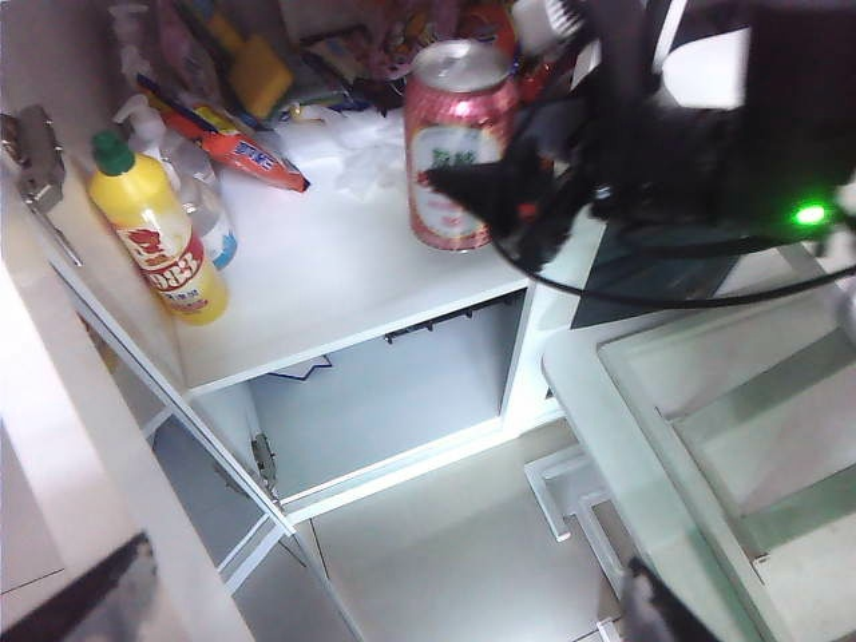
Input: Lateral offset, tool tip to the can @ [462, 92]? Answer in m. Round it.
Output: right 0.02 meters
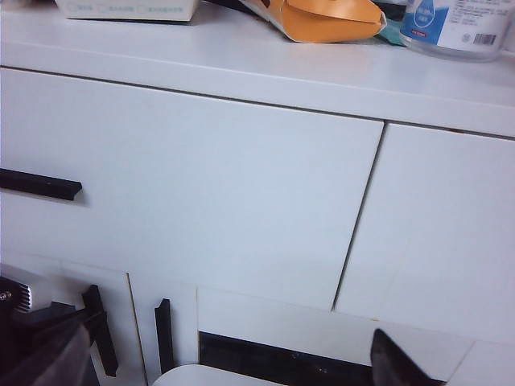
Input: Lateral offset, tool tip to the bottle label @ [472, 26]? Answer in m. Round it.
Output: right 0.16 meters
